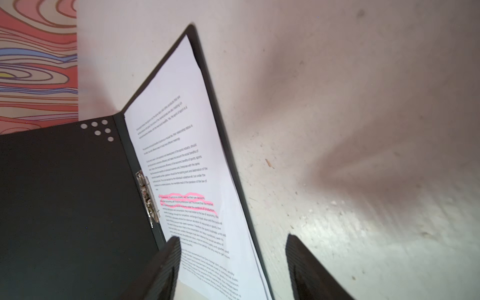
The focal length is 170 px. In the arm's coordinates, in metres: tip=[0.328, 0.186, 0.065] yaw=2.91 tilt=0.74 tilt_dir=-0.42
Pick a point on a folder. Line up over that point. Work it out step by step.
Folder: pixel (65, 195)
Going straight down, the gripper lands at: (276, 198)
Gap right in the picture ≈ -0.288 m
Gap up in the picture ≈ -0.069 m
Picture right, in the arm's axes = (cos(yaw), sin(yaw)) = (cos(2.91), sin(2.91)) = (-0.973, 0.230)
Picture up, in the arm's axes = (-sin(yaw), cos(yaw)) = (-0.230, -0.973)
Move = gap right × picture right + gap up × picture up = -0.288 × (-0.973, 0.230) + (-0.069) × (-0.230, -0.973) = (0.296, 0.001) m
Goal = tip + move = (0.328, 0.186) + (0.296, 0.001) = (0.624, 0.187) m
Distance to move = √(0.296² + 0.001²) = 0.296 m
Lined up before moving (within 0.02 m)? 0.296 ≥ 0.02, so no
